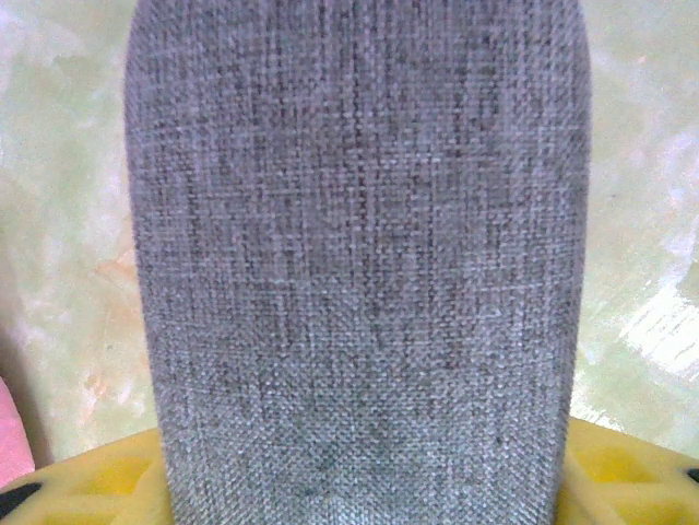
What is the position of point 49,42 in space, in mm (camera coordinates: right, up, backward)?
(-114, 83, -158)

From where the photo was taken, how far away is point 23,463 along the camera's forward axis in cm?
16.4

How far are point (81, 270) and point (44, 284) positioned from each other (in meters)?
0.019

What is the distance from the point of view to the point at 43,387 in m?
0.173

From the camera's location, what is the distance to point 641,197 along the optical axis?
11.9cm

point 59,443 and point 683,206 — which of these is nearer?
point 683,206

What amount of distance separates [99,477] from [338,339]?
50 millimetres

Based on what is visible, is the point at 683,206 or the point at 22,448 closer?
the point at 683,206

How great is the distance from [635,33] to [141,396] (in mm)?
201

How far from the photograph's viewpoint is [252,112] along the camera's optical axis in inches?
2.03

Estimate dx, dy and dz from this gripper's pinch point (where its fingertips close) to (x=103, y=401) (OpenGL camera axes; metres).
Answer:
(-0.101, -0.018, -0.074)

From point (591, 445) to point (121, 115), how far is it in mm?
172

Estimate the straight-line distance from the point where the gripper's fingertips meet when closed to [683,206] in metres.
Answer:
0.107

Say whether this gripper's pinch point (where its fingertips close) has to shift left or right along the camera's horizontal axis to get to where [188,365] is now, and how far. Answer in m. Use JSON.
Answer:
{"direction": "left", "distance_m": 0.024}

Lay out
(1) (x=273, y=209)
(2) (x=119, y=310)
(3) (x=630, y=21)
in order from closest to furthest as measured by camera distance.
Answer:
(1) (x=273, y=209), (3) (x=630, y=21), (2) (x=119, y=310)

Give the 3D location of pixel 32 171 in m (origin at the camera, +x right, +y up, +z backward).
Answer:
(-0.125, 0.036, -0.165)

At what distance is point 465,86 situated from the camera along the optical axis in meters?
0.051

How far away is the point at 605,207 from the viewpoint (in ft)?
0.398

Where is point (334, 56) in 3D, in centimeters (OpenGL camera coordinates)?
(-0.2, 2.5, -5.0)

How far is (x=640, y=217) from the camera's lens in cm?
11.9

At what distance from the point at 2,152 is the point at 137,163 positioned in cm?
15.9

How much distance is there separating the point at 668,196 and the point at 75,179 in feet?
0.653

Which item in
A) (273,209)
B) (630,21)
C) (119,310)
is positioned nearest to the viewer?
(273,209)

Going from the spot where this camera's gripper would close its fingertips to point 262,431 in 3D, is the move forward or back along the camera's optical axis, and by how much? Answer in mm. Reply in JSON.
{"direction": "back", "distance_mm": 35}

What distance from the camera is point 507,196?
0.173 ft

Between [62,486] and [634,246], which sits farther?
[634,246]

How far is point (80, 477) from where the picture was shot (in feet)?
0.220
